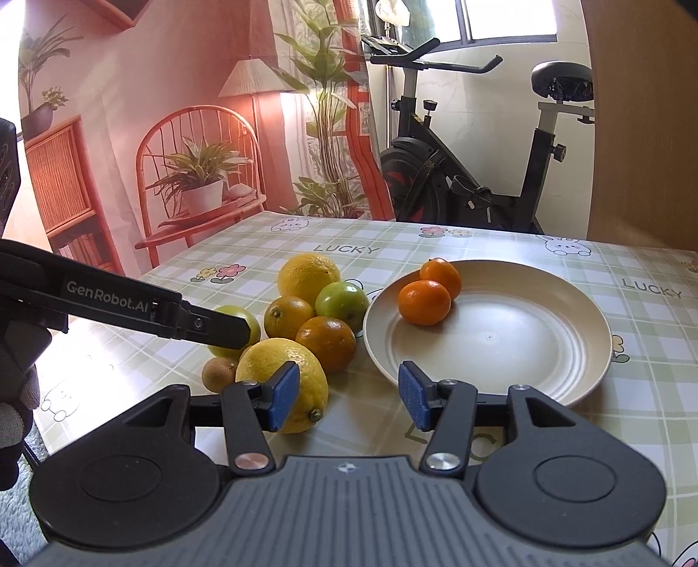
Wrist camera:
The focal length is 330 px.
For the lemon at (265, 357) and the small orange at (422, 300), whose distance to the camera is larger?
small orange
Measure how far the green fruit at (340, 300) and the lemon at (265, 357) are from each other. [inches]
4.4
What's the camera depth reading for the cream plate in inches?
9.4
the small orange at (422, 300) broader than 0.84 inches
Yes
